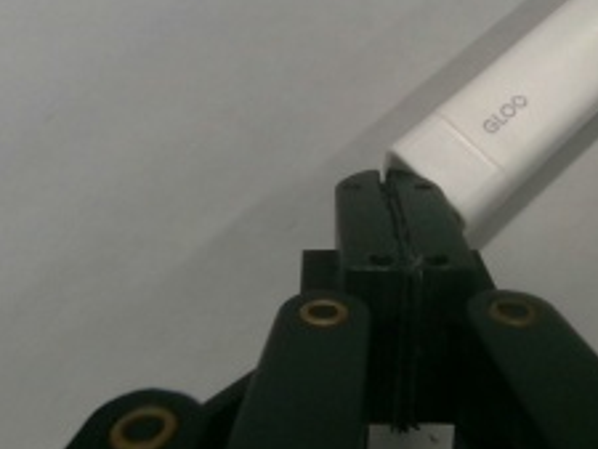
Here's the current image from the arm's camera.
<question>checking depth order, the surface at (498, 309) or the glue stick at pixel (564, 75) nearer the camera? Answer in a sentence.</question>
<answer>Of the surface at (498, 309) and the glue stick at pixel (564, 75), the lower depth value goes to the surface at (498, 309).</answer>
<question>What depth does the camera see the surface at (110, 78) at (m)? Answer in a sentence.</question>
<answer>The range from the camera to the surface at (110, 78) is 0.133 meters.</answer>
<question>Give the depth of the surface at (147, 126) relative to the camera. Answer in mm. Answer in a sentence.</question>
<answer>The distance from the camera to the surface at (147, 126) is 128 millimeters.</answer>
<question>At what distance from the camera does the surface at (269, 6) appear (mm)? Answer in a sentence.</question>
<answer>The z-distance from the camera to the surface at (269, 6) is 139 millimeters.</answer>
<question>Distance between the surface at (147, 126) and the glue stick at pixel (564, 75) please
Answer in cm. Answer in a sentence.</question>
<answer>The distance separating the surface at (147, 126) and the glue stick at pixel (564, 75) is roughly 8.5 centimeters.</answer>
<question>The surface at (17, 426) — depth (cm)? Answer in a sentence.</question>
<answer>The camera sees the surface at (17, 426) at a depth of 10.7 centimeters.</answer>
